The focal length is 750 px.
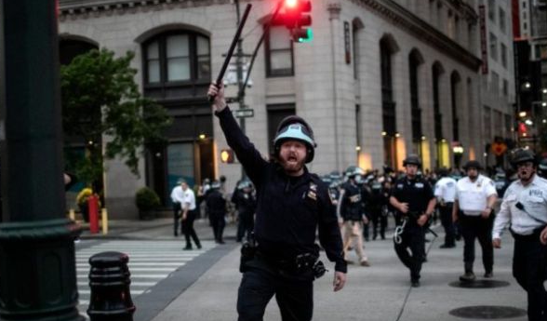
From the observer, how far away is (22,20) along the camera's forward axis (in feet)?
13.4

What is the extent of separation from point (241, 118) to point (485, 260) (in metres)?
12.4

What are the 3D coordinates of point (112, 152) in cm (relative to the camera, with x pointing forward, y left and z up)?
(2453, 530, 28)

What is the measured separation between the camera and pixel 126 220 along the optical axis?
31720 millimetres

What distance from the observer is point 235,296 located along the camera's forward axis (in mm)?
10779

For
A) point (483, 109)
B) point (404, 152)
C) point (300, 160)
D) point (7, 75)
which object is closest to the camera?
point (7, 75)

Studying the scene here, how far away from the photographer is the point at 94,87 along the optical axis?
945 inches

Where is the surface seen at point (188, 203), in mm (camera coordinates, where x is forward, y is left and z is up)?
(18164, 2070, -1041)

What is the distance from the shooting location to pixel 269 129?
1215 inches

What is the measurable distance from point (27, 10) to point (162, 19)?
28.3 metres

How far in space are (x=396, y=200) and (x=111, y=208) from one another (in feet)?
73.6

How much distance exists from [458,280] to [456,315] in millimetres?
2899

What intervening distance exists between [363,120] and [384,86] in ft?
14.5

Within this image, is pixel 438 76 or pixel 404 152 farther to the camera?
pixel 438 76

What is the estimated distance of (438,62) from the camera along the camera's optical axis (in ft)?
152

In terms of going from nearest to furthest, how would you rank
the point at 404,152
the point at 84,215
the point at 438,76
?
the point at 84,215 → the point at 404,152 → the point at 438,76

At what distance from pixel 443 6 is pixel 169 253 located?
36719 millimetres

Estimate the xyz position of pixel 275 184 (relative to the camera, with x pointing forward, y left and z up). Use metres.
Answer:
(5.45, -0.02, -0.18)

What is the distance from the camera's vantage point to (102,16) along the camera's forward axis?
32743 millimetres

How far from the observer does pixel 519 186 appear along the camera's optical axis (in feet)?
27.7

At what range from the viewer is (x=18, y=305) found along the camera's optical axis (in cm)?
402

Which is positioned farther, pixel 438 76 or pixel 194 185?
pixel 438 76

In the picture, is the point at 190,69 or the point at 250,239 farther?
the point at 190,69
